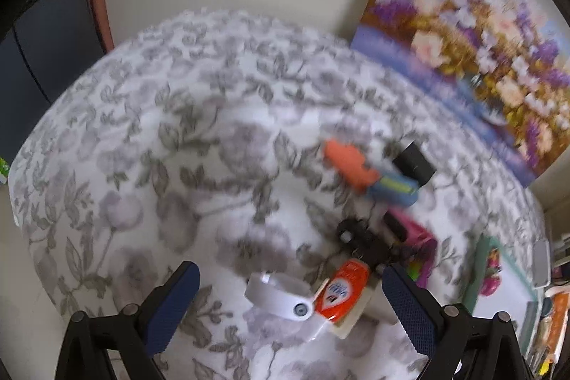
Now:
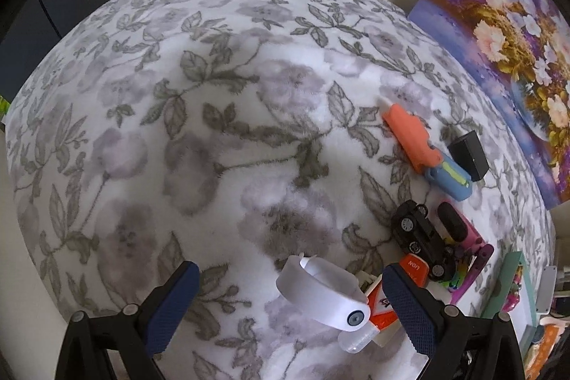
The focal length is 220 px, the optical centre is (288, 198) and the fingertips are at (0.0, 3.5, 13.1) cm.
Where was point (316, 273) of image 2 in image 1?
[277, 284]
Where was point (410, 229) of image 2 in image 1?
[349, 240]
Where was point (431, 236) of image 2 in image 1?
[372, 242]
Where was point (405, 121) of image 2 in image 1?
[341, 152]
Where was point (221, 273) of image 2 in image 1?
[207, 293]
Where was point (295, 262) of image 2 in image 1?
[257, 277]
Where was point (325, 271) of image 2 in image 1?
[285, 282]
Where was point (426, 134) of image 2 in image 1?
[363, 158]
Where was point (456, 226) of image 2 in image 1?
[398, 229]
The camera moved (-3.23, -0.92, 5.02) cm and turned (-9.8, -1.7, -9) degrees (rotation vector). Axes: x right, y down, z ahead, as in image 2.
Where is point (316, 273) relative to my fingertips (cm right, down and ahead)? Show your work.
In image 1: (277, 284)
Lens distortion: small
Corrected for the turn = (277, 284) rotated by (9.8, 1.7, 9) degrees = (274, 241)
Parallax in x = 274 - 316 = -42 px
Pixels from centre = 274 - 288 = -14 px
Depth = (focal length * move right - pixels from centre * move ahead) / parallax = (220 * (-3.23) - (-14) * 5.02) / (-42) = (-710.6 - (-70.28)) / (-42) = -640.32 / (-42) = 15.2 cm
Right of the camera: about 2.0 cm
Down from the camera: about 5.4 cm
Offset = (right, down, depth) - fingertips = (2.0, 5.4, 15.2) - (0.0, 3.5, 13.1) = (2.0, 1.9, 2.1) cm
Between the fingers? no
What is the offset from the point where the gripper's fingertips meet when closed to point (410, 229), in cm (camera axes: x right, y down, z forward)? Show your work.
In image 1: (349, 240)
Lens distortion: too large to triangulate
Depth: about 14.5 cm
Right of the camera: about 9.1 cm
Down from the camera: about 2.3 cm
Offset = (right, down, depth) - fingertips = (9.1, 2.3, 14.5) - (0.0, 3.5, 13.1) = (9.1, -1.2, 1.4) cm
Between the fingers? no
